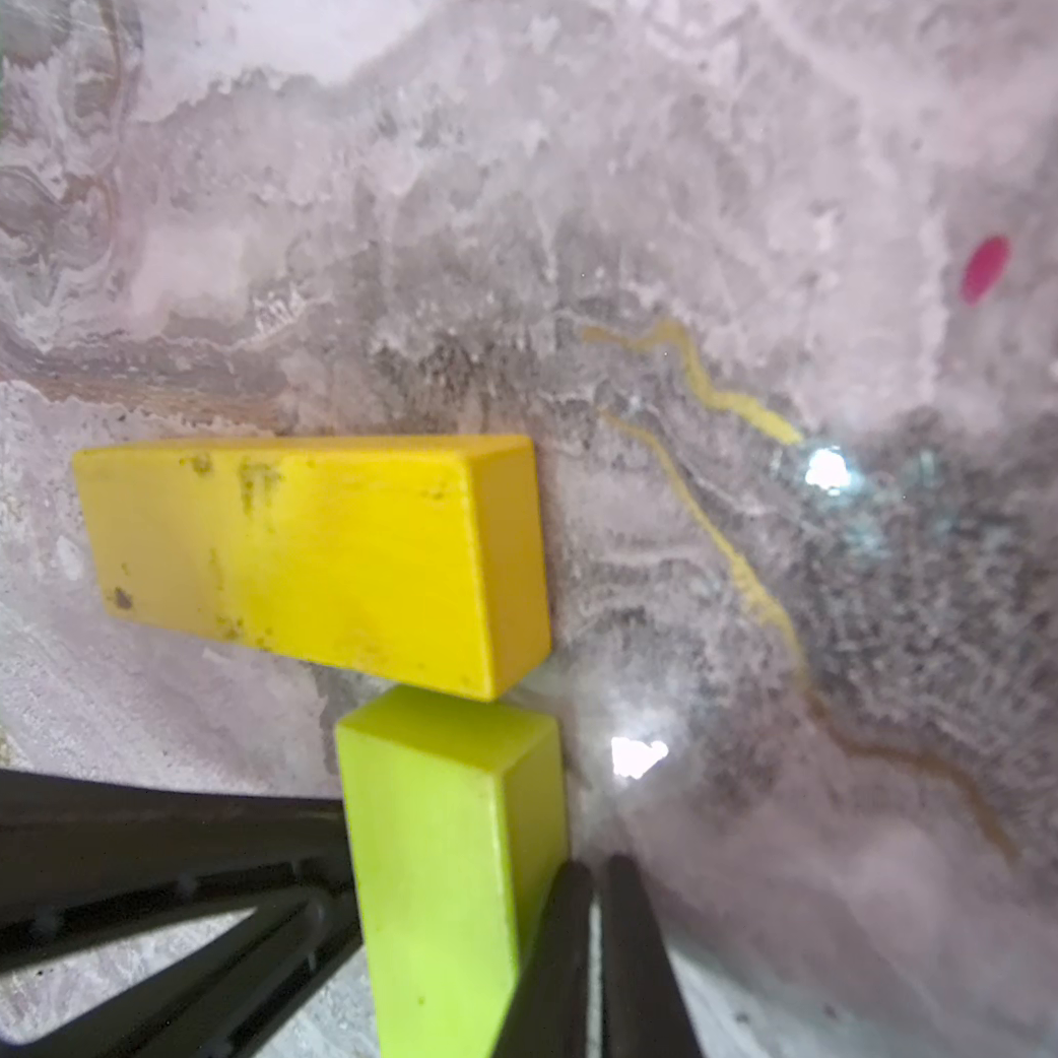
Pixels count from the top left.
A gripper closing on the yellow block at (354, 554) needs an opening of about 0.03 m.
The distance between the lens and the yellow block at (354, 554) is 0.09 m.
